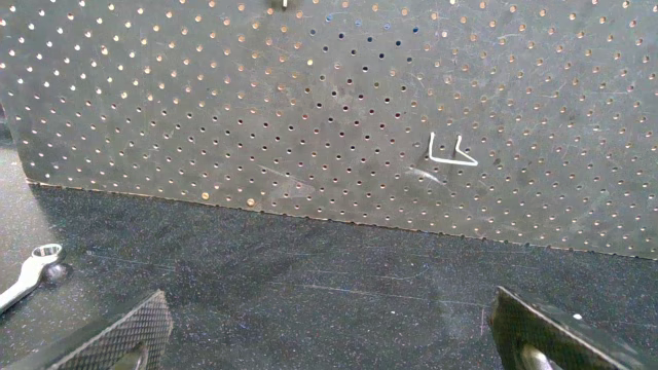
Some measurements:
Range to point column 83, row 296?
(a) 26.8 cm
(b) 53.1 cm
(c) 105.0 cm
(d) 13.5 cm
a
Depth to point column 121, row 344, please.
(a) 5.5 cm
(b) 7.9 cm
b
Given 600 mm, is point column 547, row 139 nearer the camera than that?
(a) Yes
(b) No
a
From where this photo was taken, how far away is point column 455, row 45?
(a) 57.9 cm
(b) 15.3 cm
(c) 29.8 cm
c
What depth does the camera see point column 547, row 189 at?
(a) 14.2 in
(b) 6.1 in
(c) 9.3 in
a
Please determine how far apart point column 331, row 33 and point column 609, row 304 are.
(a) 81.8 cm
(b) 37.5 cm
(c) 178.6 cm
b
